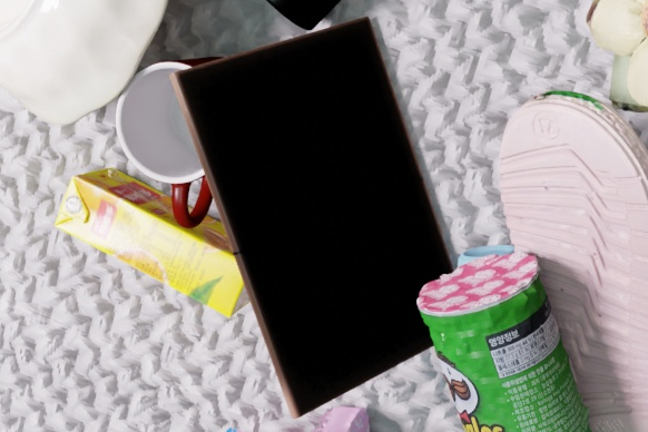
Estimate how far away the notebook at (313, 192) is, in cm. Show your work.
Edges: (265, 45), (379, 375)
Physical span ≈ 21.1 cm
Span in pixels = sqrt((379 - 265)^2 + (375 - 45)^2) = 349 px
Focal length ≈ 1020 px
Distance = focal length * physical span / span in pixels = 1020 * 21.1 / 349 = 61.7 cm
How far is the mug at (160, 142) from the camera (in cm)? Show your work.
Edges: (194, 58), (188, 229)
Physical span ≈ 10.8 cm
Span in pixels = sqrt((194 - 188)^2 + (229 - 58)^2) = 171 px
Distance = focal length * physical span / span in pixels = 1020 * 10.8 / 171 = 64.4 cm
